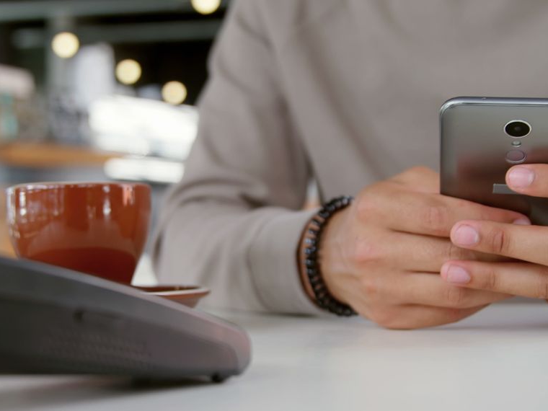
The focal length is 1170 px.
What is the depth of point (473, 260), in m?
0.639
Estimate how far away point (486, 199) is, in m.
0.635
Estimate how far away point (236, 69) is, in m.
1.012
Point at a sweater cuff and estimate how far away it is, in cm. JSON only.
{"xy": [280, 264], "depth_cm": 74.9}
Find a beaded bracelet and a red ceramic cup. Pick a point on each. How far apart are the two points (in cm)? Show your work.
Beaded bracelet: pixel (314, 257), depth ≈ 73.2 cm
Red ceramic cup: pixel (81, 225), depth ≈ 62.1 cm
Difference in the image plane ≈ 13.1 cm
Depth difference = 73.2 − 62.1 = 11.1 cm
Distance = √(difference in the image plane² + depth difference²) = √(13.1² + 11.1²) = 17.2 cm
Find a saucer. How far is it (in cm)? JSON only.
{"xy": [178, 293], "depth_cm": 61.6}
